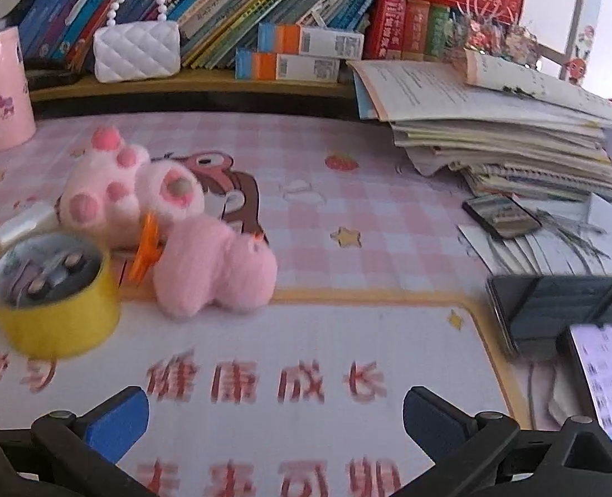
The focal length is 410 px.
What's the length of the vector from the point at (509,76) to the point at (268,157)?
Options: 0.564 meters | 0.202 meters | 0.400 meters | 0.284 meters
0.284 meters
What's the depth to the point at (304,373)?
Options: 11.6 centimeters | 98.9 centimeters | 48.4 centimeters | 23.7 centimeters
23.7 centimeters
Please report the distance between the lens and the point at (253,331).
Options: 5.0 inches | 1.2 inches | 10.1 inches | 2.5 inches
10.1 inches
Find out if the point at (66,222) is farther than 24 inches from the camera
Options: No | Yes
No
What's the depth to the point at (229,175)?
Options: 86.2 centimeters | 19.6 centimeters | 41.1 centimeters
41.1 centimeters
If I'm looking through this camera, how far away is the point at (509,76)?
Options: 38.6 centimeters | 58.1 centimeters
38.6 centimeters
